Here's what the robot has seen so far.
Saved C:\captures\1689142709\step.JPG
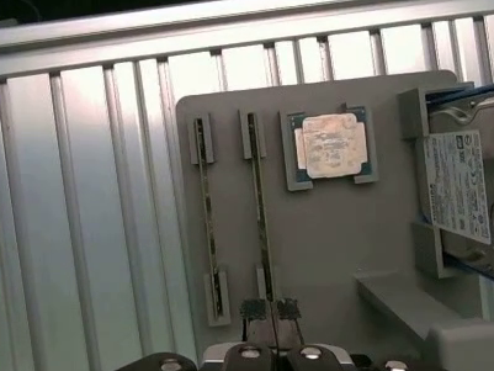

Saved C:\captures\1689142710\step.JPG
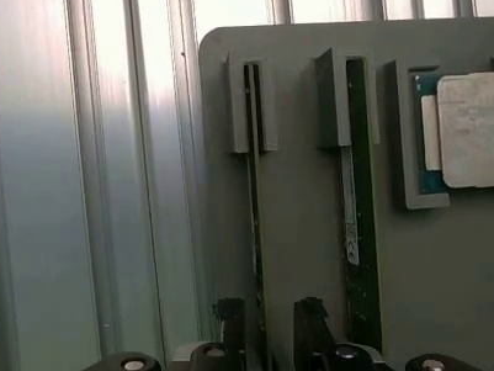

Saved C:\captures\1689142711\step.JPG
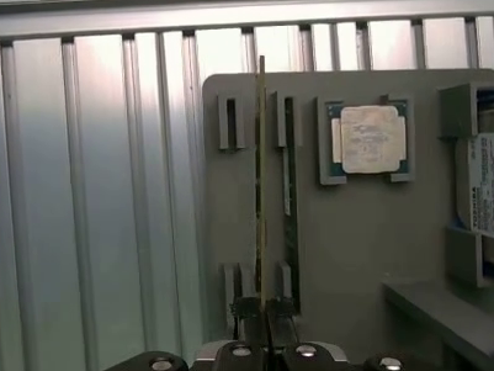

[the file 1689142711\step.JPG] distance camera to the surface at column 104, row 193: 32.0 cm
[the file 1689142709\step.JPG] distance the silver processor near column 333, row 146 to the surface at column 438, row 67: 10.6 cm
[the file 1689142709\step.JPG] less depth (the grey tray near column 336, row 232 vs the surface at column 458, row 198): The surface at column 458, row 198
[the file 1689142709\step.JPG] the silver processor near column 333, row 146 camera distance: 33.8 cm
